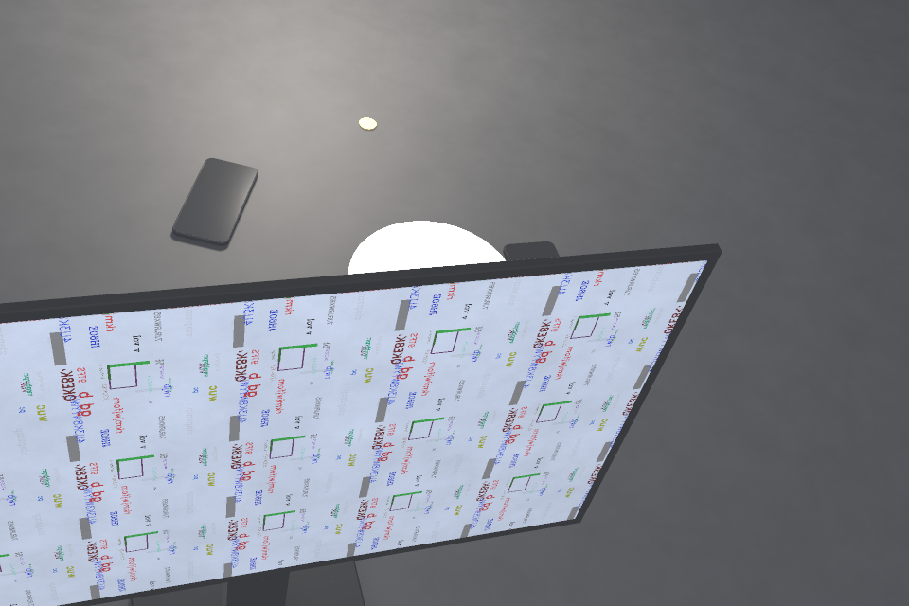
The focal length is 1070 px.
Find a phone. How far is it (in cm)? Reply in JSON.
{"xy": [215, 202], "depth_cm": 139.0}
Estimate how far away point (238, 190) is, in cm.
141.1
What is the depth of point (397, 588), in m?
1.085
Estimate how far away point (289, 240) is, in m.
1.380
